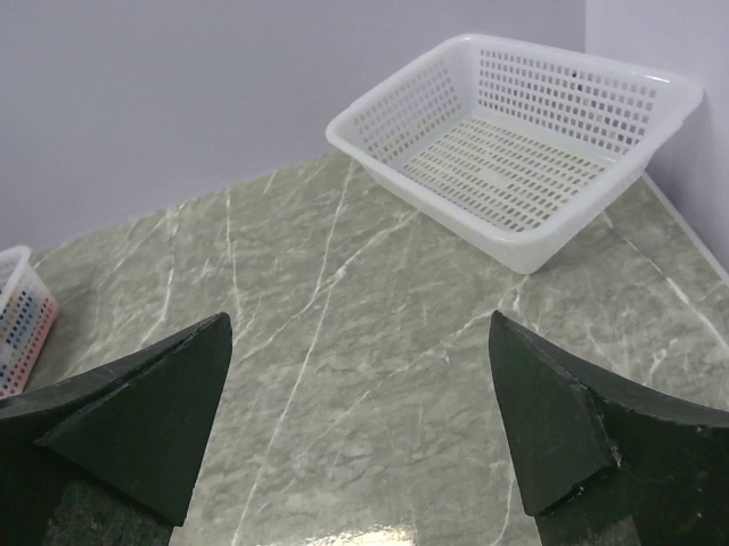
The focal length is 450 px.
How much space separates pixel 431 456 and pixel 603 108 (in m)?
0.42

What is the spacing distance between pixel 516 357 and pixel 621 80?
0.48m

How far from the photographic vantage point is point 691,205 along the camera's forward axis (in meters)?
0.48

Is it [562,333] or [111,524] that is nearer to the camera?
[111,524]

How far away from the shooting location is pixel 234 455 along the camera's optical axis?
449 mm

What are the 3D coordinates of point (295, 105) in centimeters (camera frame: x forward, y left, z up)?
(68.9, 12.0, 25.6)

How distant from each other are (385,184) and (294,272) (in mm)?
167

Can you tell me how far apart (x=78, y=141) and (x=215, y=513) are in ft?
2.01

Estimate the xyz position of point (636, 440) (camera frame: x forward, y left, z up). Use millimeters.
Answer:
(65, -39, -25)

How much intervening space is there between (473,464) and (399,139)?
43.7 centimetres

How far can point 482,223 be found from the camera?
0.40m

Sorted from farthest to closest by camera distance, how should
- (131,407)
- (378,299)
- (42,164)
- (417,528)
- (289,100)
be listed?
(42,164) > (289,100) > (378,299) > (417,528) > (131,407)

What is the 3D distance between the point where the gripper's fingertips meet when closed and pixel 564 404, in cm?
7.4

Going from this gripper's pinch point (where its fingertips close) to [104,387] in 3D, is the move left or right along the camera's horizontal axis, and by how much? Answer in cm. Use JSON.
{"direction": "left", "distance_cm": 4.6}

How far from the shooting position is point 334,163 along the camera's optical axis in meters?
0.71

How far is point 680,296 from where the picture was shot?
40.5 cm

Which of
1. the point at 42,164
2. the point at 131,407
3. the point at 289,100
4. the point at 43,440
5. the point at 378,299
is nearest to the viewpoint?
the point at 43,440

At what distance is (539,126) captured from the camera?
590mm

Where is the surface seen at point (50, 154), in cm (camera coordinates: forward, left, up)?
(72.1, 52.5, 19.0)

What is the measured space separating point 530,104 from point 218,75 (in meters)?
0.44

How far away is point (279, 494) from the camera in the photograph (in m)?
0.41

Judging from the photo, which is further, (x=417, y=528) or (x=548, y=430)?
(x=417, y=528)

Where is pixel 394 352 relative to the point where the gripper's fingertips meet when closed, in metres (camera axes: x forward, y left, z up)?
(0.316, -0.028, -0.066)

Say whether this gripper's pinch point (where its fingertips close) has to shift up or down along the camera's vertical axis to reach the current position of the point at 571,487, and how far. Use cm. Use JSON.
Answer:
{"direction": "down", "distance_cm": 2.4}

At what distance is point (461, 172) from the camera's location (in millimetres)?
599

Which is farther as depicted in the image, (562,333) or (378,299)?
(378,299)

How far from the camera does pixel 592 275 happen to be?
44.7 cm
